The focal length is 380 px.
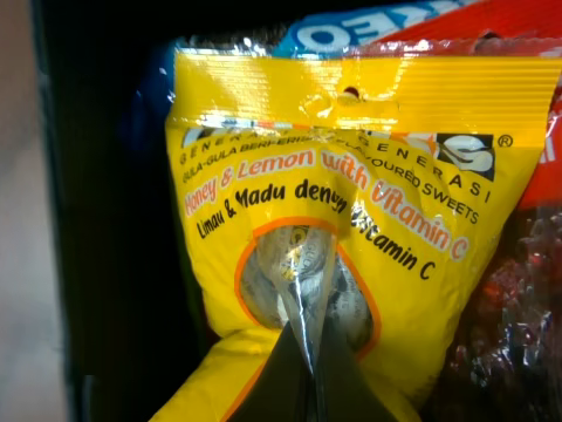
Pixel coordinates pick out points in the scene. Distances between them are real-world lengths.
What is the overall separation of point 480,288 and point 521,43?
0.07 m

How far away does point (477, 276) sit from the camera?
94 millimetres

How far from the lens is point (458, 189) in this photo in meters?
0.09

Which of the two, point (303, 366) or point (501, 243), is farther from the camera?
point (501, 243)

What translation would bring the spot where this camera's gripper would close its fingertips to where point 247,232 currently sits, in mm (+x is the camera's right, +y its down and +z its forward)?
(-14, -29, 1)

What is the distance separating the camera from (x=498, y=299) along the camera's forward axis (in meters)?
0.10

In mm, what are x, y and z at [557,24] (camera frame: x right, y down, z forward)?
(81, -54, 104)

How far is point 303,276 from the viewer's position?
8.7 cm

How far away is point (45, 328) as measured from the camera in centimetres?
17.4

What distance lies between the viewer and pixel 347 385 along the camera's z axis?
6.3cm

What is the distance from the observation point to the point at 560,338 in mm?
95

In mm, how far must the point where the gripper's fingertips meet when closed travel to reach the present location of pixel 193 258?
39

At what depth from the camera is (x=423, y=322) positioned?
0.09 m

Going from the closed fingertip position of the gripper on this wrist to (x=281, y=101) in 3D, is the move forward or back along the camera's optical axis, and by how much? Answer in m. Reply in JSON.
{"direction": "forward", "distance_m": 0.021}

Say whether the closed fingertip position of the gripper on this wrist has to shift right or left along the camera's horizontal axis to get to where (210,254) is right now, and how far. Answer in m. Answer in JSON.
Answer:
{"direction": "left", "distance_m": 0.025}

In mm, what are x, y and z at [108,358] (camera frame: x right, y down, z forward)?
(-43, 36, 97)

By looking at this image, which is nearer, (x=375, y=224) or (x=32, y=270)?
(x=375, y=224)

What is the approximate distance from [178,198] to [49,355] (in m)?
0.12

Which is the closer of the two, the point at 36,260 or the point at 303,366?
the point at 303,366

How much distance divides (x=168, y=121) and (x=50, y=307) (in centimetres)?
10.9

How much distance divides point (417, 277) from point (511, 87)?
5.7cm

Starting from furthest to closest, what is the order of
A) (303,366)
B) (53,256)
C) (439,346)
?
(53,256) > (439,346) > (303,366)

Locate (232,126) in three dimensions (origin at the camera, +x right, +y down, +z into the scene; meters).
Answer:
(-0.015, -0.026, 0.118)

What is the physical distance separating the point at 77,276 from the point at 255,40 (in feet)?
0.29

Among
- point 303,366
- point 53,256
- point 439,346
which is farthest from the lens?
point 53,256

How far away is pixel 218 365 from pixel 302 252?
0.117 feet

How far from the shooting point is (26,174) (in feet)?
0.61
